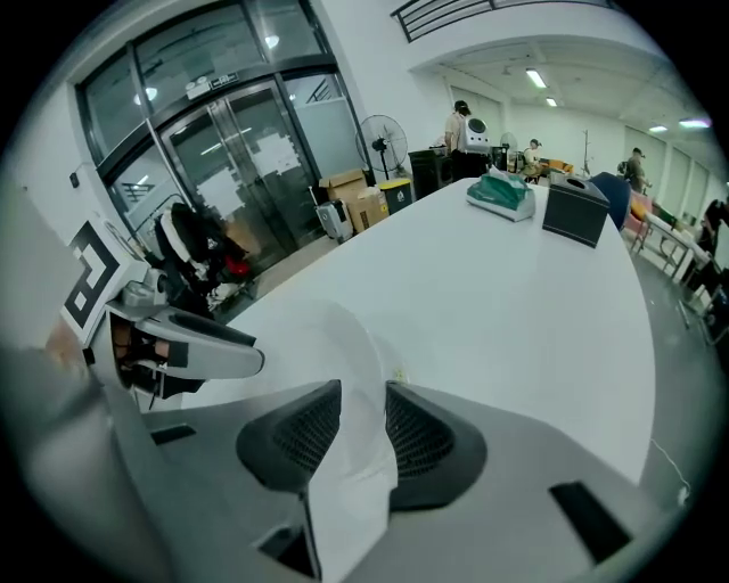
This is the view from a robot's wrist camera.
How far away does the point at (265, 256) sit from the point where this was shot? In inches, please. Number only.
88.6

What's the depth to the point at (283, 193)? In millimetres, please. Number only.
1996

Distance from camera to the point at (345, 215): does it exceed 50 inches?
Yes.

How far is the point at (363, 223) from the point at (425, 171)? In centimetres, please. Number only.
132.9

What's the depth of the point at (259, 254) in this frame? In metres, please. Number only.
2.178

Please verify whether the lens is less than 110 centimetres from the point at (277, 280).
No.

